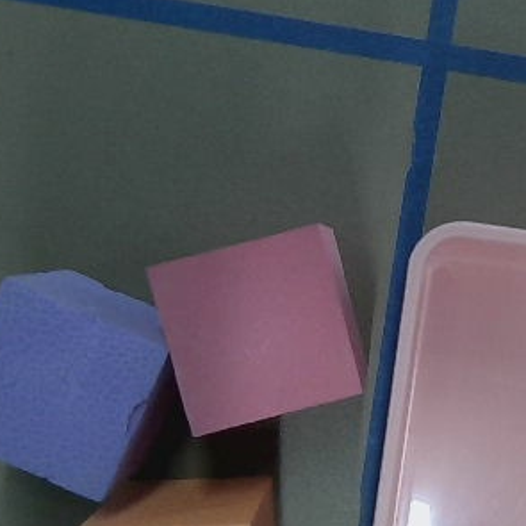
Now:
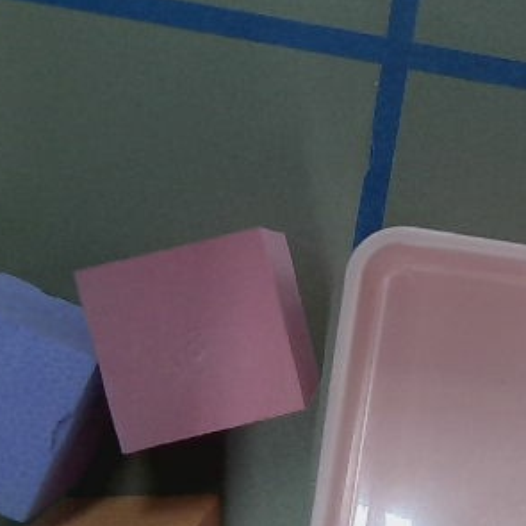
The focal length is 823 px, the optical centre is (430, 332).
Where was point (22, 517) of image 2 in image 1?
[99, 498]
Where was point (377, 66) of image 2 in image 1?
[417, 68]
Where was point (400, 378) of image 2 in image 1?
[443, 364]
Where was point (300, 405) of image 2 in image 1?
[357, 390]
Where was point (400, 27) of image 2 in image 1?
[439, 30]
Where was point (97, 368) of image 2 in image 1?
[168, 357]
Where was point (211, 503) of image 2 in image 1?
[268, 484]
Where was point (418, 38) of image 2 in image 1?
[456, 40]
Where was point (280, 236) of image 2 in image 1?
[331, 231]
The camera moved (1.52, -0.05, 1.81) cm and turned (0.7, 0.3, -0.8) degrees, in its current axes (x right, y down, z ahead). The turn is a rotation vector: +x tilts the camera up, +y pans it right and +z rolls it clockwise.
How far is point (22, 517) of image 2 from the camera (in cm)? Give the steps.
Match in image 1: (99, 498)
Lens distortion: small
With the camera's turn undone = (99, 498) rotated by (-0.7, -0.3, 0.8) degrees = (91, 504)
Shift in x = 91 - 22 = 69 px
Pixels from centre = 91 - 430 = -339 px
Depth = (focal length * move right - pixels from centre * move ahead) / shift = (823 * 1.52 - (-339) * 1.81) / 69 = (1250.96 - (-613.59)) / 69 = 1864.55 / 69 = 27.0 cm
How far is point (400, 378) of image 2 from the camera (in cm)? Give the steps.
Match in image 1: (443, 364)
Lens distortion: small
With the camera's turn undone = (443, 364) rotated by (-0.7, -0.3, 0.8) degrees = (438, 374)
Shift in x = 438 - 400 = 38 px
Pixels from centre = 438 - 430 = 8 px
Depth = (focal length * move right - pixels from centre * move ahead) / shift = (823 * 1.52 - 8 * 1.81) / 38 = (1250.96 - 14.48) / 38 = 1236.48 / 38 = 32.5 cm
